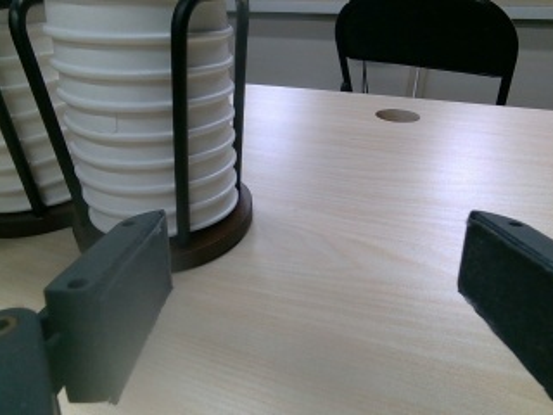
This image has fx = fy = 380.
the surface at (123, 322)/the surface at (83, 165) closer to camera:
the surface at (123, 322)
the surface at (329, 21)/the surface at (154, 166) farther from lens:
the surface at (329, 21)
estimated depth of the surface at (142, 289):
3 inches
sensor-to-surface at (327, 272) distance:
8 inches
